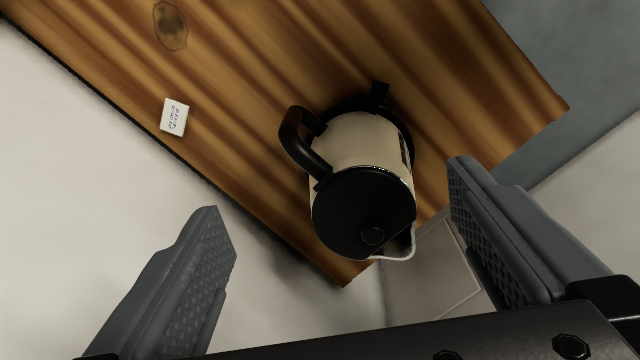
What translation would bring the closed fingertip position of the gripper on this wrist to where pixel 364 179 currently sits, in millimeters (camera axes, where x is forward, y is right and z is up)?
(228, 41, 14)

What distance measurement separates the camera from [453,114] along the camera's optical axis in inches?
22.31

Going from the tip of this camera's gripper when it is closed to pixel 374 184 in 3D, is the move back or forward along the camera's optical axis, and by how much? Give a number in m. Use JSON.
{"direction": "forward", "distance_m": 0.229}

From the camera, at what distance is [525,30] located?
1.27m

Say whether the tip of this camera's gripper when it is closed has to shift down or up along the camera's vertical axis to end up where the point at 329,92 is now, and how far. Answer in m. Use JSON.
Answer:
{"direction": "up", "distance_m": 0.150}

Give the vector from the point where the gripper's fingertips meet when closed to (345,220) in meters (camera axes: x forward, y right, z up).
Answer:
(0.246, 0.022, -0.032)

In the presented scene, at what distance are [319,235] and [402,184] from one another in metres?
0.11

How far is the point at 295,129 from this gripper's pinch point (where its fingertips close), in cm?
26.4

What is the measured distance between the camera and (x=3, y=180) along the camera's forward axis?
384mm

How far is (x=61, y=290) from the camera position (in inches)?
13.80

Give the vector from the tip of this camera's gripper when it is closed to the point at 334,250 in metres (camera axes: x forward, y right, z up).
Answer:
(0.268, 0.011, -0.069)

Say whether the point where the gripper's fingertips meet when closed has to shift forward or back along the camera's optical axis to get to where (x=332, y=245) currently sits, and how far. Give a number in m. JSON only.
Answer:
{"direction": "forward", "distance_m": 0.264}

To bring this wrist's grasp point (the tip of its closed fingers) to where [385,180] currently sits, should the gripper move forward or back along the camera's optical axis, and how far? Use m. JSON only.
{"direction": "forward", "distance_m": 0.228}

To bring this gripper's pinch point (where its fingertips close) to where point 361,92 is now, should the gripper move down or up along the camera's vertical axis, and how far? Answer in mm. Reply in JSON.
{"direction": "up", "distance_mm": 150}

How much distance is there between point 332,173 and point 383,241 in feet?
0.33

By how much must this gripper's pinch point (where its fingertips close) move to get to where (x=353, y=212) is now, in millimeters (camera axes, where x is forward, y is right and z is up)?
(241, 31, -22)

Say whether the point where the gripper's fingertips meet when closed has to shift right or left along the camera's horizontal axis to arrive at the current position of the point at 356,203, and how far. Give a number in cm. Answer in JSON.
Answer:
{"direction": "right", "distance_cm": 3.4}

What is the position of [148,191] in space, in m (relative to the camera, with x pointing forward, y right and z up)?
(0.529, -0.252, -0.017)

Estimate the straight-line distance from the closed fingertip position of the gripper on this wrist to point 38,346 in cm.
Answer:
31.7

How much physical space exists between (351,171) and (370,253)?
0.10 m
